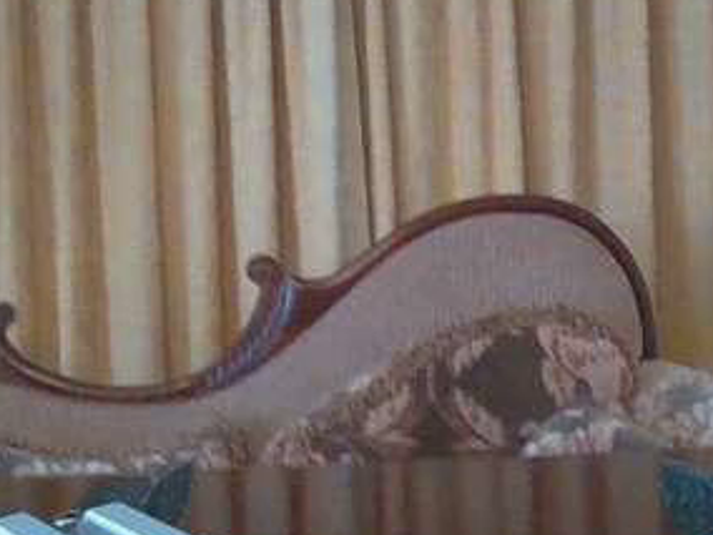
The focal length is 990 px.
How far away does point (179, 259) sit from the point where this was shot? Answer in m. 2.591 m
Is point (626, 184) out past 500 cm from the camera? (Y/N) N
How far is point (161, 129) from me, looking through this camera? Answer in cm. 257.1 cm
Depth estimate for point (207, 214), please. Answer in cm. 257.3 cm
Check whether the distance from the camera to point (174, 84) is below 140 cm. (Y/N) N
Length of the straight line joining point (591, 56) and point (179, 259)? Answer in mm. 1224 mm
